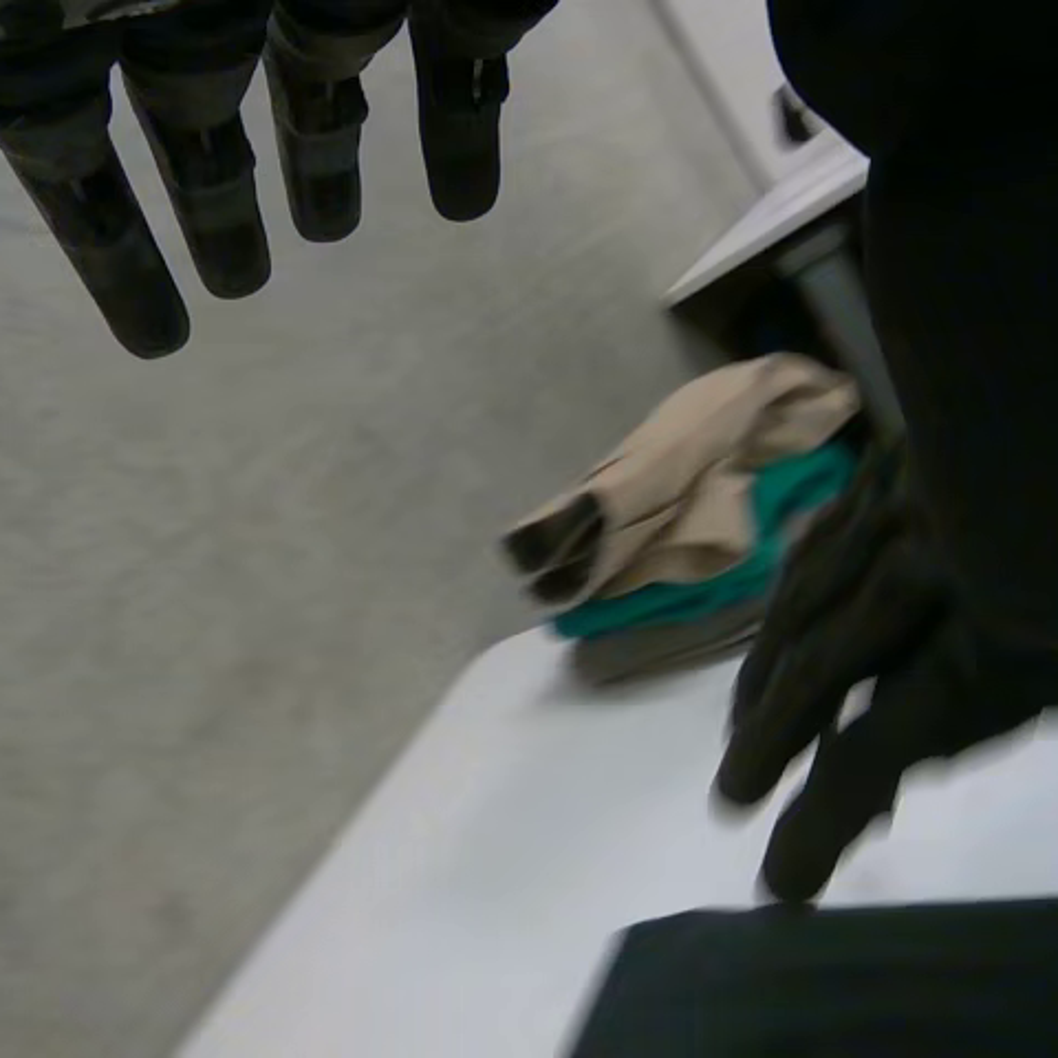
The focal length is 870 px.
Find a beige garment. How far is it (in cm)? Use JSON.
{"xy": [662, 512], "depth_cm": 54.7}
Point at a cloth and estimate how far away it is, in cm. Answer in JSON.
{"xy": [794, 486], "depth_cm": 59.0}
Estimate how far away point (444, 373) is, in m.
1.135
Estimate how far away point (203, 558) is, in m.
0.784
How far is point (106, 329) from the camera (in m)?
0.794
